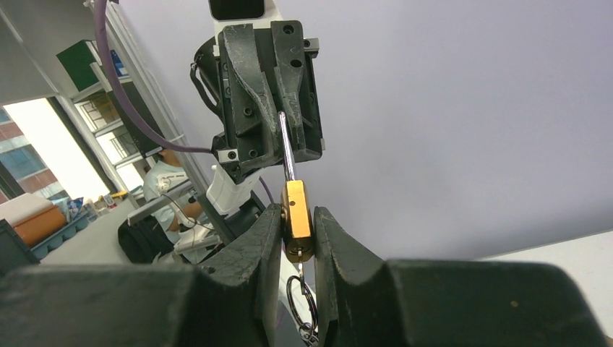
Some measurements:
farther of the silver shackle at pixel (287, 148) and the brass padlock at pixel (296, 224): silver shackle
depth order point (484, 133) vs point (76, 84) - farther: point (76, 84)
point (28, 242) distance from lens (millimetres): 1896
range to point (188, 290) (millimetres): 33
farther object (point (40, 20) | point (285, 108)): point (40, 20)
depth reading for point (64, 27) (millimetres): 2383
